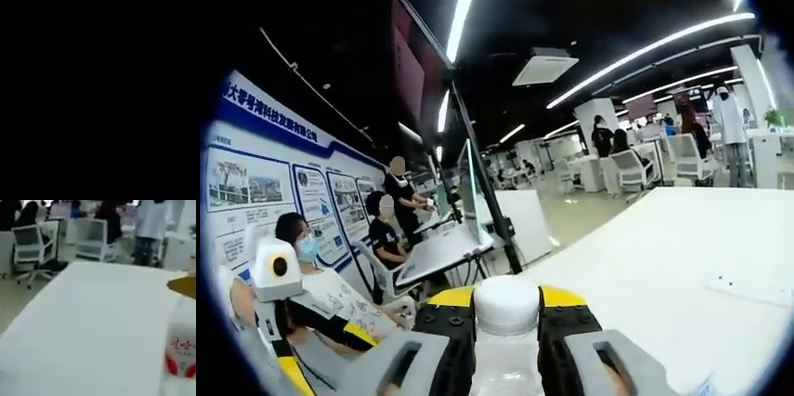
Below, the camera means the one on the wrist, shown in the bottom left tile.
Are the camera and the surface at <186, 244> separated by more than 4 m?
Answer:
No.
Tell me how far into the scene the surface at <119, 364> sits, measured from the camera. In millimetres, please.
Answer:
It's about 429 mm away.
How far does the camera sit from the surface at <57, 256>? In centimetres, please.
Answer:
The depth is 355.1 cm.
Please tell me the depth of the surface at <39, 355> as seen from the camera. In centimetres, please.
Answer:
46.2 cm, roughly.
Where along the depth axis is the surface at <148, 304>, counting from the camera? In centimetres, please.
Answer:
The surface at <148, 304> sits about 70.2 cm away.
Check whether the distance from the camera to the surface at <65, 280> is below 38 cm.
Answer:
No.
